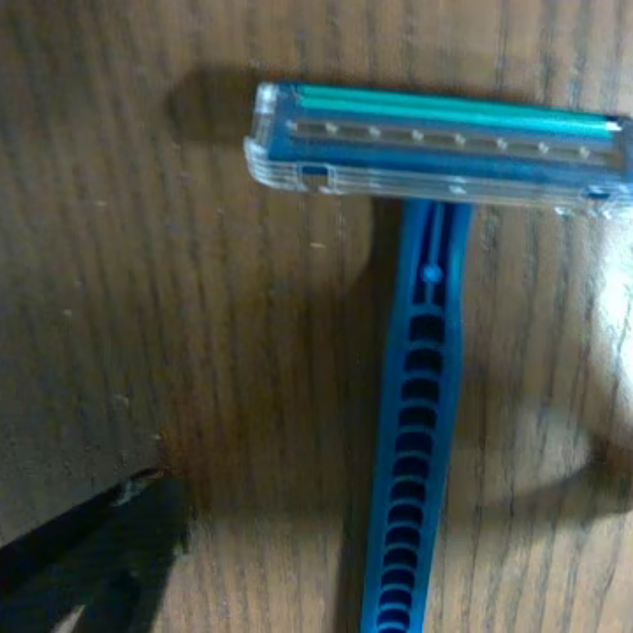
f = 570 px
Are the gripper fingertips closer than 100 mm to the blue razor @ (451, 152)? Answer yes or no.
yes
